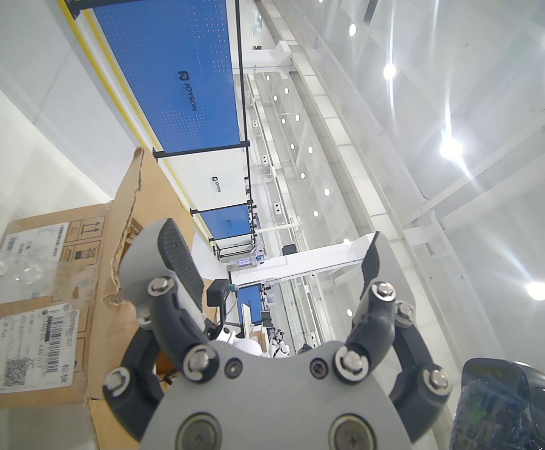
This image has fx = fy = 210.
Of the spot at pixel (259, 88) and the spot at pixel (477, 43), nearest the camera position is the spot at pixel (477, 43).
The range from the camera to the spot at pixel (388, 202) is 17 ft.
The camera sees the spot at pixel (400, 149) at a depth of 16 ft.
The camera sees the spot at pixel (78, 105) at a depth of 4 ft.
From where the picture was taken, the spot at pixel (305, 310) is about 24 ft away.
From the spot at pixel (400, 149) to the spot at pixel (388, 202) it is 4 ft.
